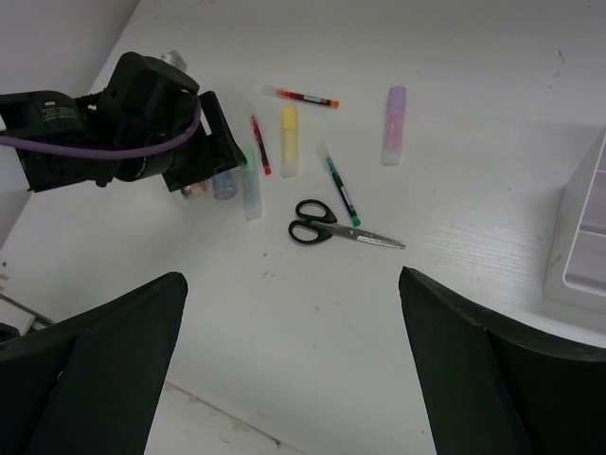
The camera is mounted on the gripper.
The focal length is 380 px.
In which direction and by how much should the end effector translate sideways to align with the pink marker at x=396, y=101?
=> Close to 13.6 centimeters to the right.
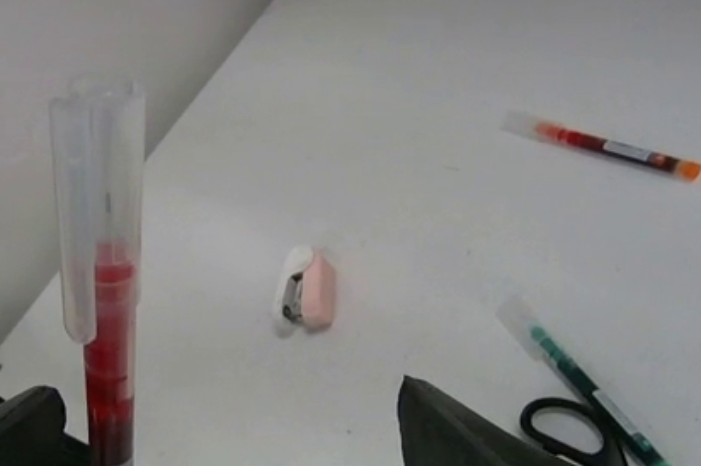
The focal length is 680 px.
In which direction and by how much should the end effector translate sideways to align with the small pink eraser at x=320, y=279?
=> Close to 5.7 centimeters to the right.
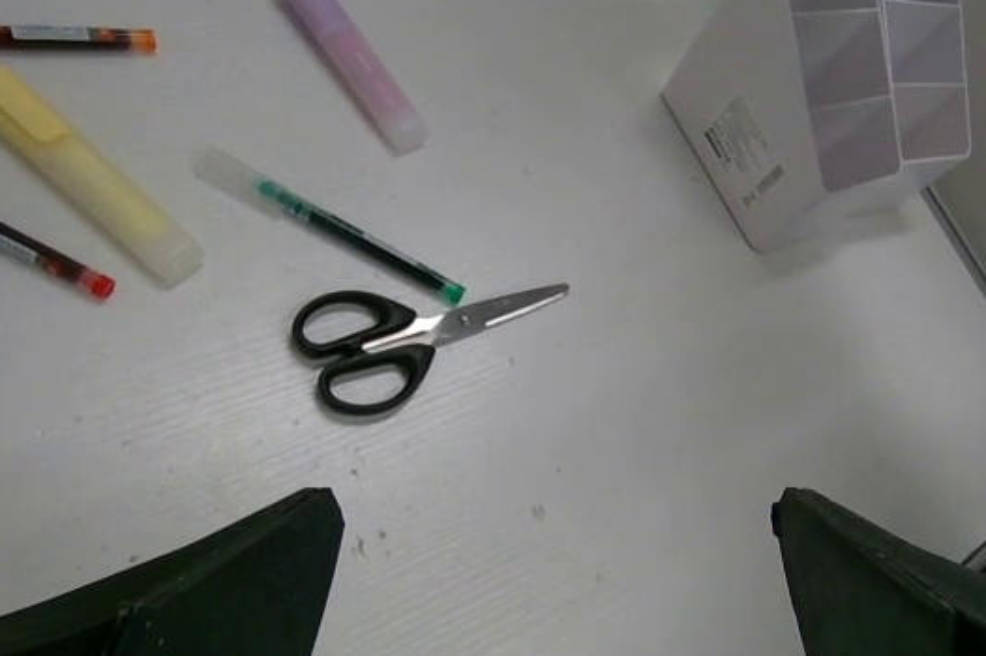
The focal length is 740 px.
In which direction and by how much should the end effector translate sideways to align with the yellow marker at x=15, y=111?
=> Close to 24.0 centimeters to the left.
